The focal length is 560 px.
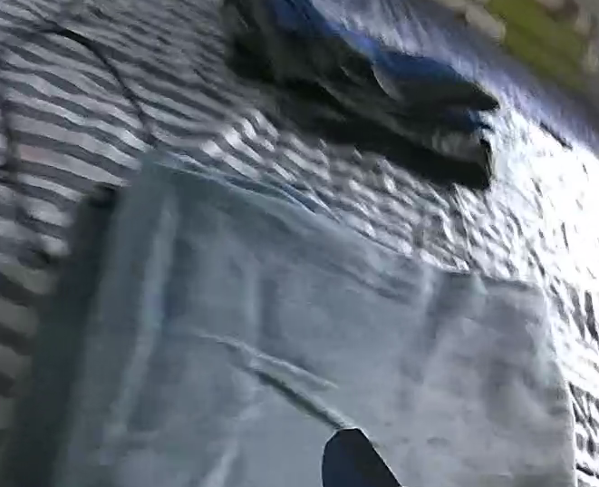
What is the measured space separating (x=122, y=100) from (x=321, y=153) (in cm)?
14.6

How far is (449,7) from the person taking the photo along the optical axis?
1.389 metres

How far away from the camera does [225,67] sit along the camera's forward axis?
44.0 centimetres

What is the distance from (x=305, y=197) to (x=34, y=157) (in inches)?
6.56

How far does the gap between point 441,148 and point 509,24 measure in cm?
116.9

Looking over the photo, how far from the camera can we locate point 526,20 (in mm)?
1389

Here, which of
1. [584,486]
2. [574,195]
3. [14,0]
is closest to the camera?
[584,486]

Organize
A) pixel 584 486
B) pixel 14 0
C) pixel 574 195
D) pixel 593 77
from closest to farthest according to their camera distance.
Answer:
pixel 584 486 < pixel 14 0 < pixel 574 195 < pixel 593 77

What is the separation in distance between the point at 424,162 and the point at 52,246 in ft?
1.061

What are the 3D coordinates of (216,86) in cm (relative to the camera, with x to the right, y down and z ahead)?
(-5.8, -11.7, 40.8)

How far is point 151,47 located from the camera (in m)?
0.410

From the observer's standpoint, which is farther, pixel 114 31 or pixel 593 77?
pixel 593 77

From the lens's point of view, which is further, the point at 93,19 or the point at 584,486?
the point at 93,19

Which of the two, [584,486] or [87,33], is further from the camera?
[87,33]

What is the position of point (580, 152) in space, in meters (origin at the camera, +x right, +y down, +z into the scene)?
(0.513, -0.161, 0.911)

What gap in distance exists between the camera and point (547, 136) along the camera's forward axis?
0.847m

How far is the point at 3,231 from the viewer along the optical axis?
0.222m

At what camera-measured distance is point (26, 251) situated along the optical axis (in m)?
0.221

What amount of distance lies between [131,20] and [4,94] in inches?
6.92

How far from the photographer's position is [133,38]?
410mm

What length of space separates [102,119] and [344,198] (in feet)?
0.541

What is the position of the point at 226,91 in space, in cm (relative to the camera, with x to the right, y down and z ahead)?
(-5.1, -11.4, 41.0)

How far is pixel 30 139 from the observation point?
27.4cm
